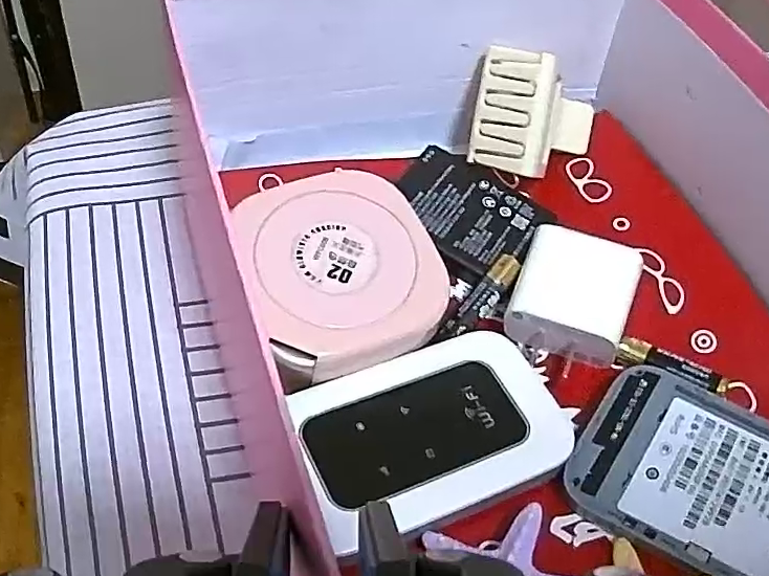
Q: If the white charger gets towed away from the middle of the image, which side goes last, left or right?
A: Left.
Q: If a crop mistakenly cut the white charger out of the photo, which half was removed, left or right?
A: Right.
Q: If a zoomed-in crop is centered on the cream clip and I want it on the grey router at [713, 493] instead, which way do I slide the crop, right or left?
A: Right.
Q: Moving a pointer rightward across the image, is the grey router at [713, 493] reached after the black battery at [467, 205]?
A: Yes.
Q: If the striped cushion at [122, 279] is the target, which direction of camera turn would worsen the aim, left or right?
A: Right.
Q: Taking x to grow rightward, would the offset dx = x_object - x_centre for the cream clip be positive or negative?
A: Positive.
